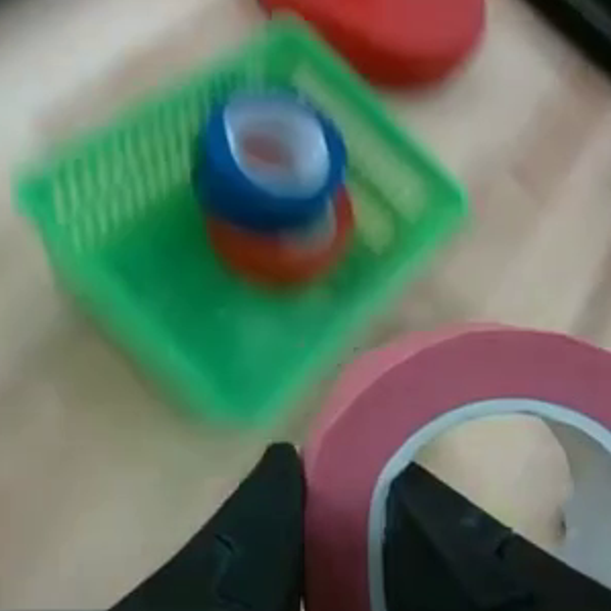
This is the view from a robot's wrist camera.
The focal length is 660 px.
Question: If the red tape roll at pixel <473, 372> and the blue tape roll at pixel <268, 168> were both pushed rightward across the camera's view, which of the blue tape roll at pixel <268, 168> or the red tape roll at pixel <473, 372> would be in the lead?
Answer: the red tape roll

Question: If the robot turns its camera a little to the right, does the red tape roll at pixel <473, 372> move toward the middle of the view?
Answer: yes

